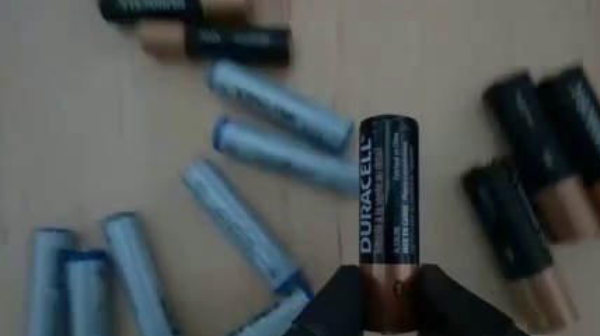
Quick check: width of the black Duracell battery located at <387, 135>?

1.3 cm

